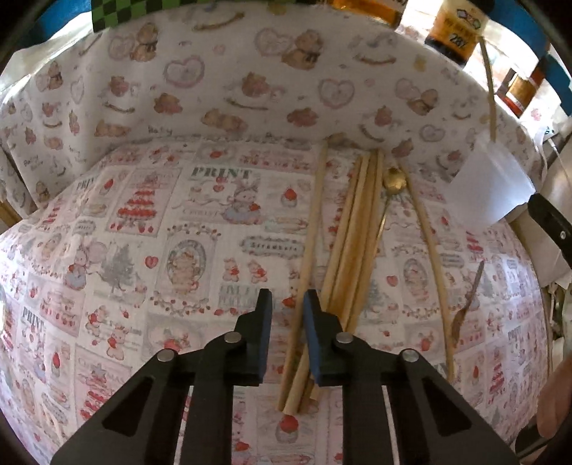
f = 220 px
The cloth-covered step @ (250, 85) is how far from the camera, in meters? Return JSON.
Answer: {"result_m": 0.153}
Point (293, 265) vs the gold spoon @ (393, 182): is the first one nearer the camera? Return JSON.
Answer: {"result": true}
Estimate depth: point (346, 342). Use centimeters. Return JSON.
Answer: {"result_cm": 7.4}
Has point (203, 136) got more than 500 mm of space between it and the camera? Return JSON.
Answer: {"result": false}
